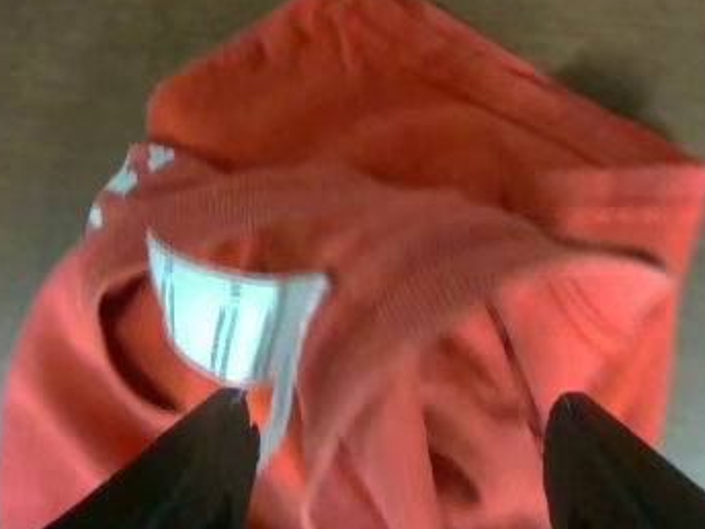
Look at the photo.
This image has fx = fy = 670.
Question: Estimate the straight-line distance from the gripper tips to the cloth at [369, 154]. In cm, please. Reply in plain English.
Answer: Estimated at 13.0 cm.

